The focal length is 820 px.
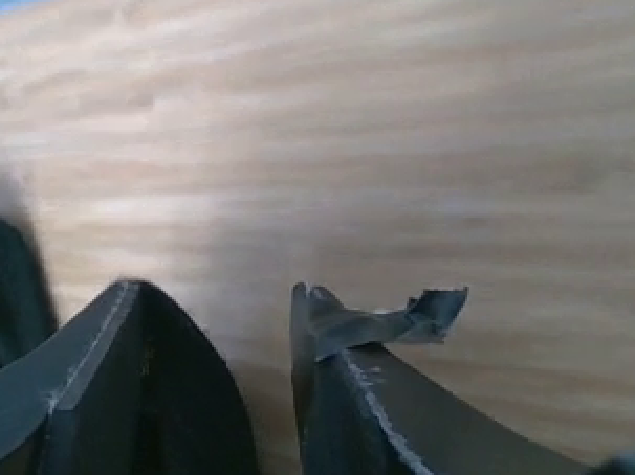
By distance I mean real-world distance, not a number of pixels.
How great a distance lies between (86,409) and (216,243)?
82mm

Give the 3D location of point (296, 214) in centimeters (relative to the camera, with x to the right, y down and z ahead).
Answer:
(-0.4, -0.5, 16.0)

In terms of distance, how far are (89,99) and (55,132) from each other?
0.050 feet

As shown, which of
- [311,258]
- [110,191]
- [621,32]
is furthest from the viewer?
[110,191]

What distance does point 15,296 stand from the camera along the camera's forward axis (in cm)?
20.0

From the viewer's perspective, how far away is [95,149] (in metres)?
0.193

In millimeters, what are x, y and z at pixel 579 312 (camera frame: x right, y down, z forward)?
(39, 11, 130)

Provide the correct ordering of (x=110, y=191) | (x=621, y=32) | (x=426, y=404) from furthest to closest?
(x=110, y=191), (x=621, y=32), (x=426, y=404)

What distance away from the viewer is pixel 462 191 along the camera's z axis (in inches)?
5.52

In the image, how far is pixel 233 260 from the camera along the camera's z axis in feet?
0.555

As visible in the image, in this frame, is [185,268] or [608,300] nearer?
[608,300]

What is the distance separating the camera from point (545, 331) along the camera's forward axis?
0.436ft

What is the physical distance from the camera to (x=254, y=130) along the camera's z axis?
0.165 metres

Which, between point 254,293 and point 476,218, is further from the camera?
point 254,293

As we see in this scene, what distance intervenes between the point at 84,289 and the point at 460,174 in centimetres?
10.1

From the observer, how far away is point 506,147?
0.444 ft

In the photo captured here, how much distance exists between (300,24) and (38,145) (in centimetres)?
8.6

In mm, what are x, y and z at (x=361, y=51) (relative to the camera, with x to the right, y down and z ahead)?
(8, -34, 150)

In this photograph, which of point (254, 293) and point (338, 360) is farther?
point (254, 293)

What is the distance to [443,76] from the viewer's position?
141 millimetres

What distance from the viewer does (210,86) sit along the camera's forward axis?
0.171 metres

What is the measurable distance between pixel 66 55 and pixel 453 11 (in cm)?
10.4

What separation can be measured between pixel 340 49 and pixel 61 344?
0.076 metres
